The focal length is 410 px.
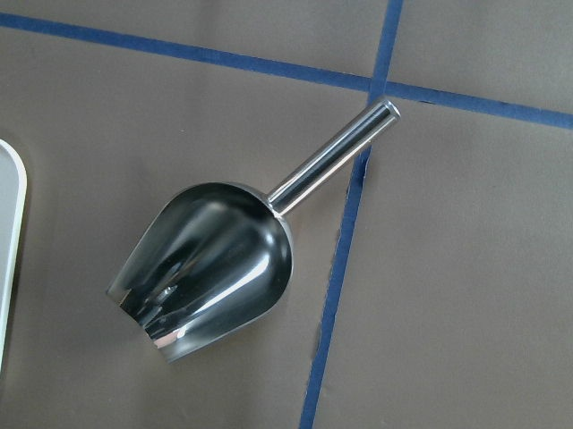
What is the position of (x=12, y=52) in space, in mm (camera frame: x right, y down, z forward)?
(-206, -121, 309)

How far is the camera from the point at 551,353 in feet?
0.984

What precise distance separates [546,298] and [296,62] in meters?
0.247

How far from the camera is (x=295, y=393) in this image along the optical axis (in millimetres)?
314

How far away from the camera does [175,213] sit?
276 mm

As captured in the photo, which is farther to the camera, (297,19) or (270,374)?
(270,374)

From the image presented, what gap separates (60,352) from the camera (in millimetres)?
324

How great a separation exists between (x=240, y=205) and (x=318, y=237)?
2.65 inches

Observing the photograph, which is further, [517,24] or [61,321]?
[61,321]

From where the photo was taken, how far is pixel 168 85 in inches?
11.92

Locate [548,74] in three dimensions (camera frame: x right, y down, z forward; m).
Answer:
(0.180, -0.096, 0.285)

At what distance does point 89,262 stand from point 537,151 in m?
0.337

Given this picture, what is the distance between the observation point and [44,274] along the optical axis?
12.60 inches

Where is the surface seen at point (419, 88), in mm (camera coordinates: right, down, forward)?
(93, -88, 291)

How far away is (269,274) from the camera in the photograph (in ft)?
0.910

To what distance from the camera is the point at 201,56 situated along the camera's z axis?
30.0 centimetres

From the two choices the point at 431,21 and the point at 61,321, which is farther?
the point at 61,321

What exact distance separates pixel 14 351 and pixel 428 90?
0.373 metres

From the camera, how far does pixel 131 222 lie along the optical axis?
31.3 cm

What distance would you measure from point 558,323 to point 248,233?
0.762 ft

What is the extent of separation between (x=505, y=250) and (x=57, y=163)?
1.104ft
